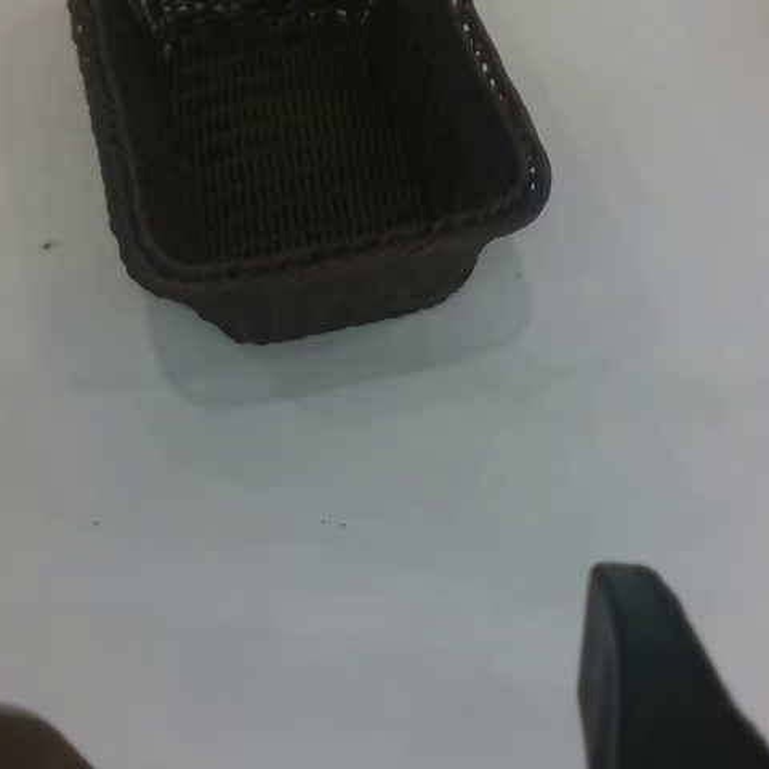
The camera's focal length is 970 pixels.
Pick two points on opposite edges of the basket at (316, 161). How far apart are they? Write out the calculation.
Physical span: about 20.0 cm
Opposite edges: (103, 171), (548, 171)
Span in pixels = 548 - 103 = 445 px
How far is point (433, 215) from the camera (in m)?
0.54
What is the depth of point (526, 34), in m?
0.65
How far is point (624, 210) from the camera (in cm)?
56.9
